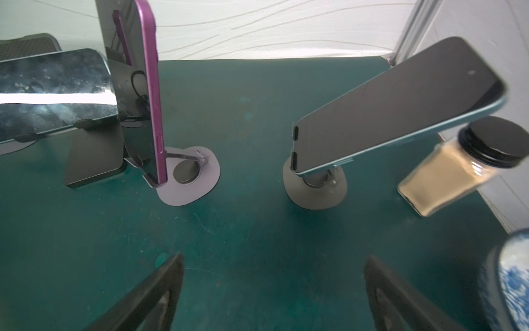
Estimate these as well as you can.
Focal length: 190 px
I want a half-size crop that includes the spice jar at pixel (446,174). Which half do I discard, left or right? left
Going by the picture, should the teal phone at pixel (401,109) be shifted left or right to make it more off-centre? right
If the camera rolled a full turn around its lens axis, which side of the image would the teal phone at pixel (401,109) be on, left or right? right
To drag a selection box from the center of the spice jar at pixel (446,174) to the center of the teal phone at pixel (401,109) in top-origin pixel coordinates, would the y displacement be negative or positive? negative
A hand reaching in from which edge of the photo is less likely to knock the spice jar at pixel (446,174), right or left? left
